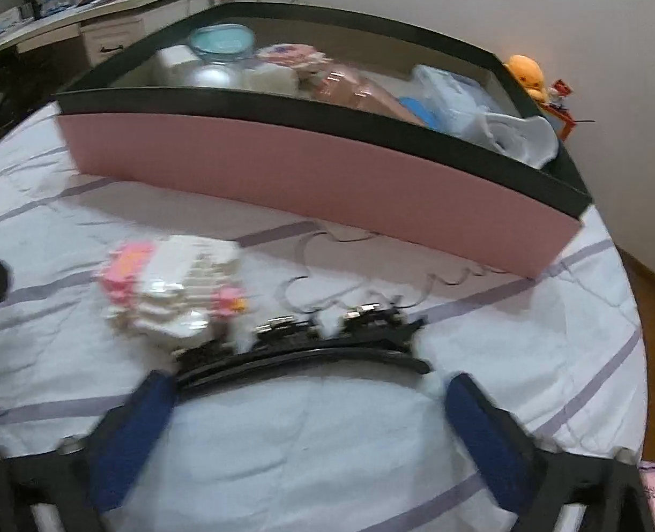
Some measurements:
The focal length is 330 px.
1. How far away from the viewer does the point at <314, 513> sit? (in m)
The point at <314, 513> sits about 0.082 m away.
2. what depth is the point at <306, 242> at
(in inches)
That's 5.8 in.
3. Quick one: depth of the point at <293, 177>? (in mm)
Depth: 141 mm.
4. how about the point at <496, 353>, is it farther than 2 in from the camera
Yes
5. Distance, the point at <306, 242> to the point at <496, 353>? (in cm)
Looks like 9.7 cm.
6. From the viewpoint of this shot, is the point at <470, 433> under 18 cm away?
Yes
